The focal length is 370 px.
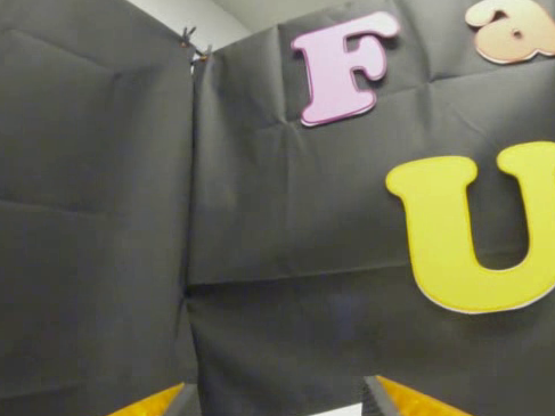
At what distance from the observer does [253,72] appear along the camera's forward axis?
103.9 cm

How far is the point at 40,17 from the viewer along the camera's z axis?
2.108 feet

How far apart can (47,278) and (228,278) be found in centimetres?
40.7

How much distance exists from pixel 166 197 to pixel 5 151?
1.462 ft

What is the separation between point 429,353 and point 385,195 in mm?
359

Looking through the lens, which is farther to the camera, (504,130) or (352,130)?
(352,130)

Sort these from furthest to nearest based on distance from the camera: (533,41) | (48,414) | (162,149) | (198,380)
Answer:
1. (162,149)
2. (198,380)
3. (533,41)
4. (48,414)

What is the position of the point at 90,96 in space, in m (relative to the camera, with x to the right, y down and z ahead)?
(-0.454, -0.315, 0.768)

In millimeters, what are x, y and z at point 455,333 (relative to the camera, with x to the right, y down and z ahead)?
(322, 253, 565)

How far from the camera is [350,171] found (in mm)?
761

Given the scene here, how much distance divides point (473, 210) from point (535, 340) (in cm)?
29.9

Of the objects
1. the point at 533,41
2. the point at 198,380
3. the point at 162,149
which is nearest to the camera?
the point at 533,41

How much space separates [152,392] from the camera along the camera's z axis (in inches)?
26.89

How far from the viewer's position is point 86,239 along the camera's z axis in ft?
2.23

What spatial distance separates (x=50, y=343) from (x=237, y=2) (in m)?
3.00

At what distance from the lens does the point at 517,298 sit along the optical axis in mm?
517

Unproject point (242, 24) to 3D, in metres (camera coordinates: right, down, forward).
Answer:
(-0.310, -1.838, 2.825)

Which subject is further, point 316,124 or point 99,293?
point 316,124

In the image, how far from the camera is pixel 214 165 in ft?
3.21

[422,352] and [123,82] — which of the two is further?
[123,82]

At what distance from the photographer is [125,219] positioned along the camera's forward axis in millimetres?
787

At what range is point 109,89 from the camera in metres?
0.83

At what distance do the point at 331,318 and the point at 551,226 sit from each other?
0.47 meters
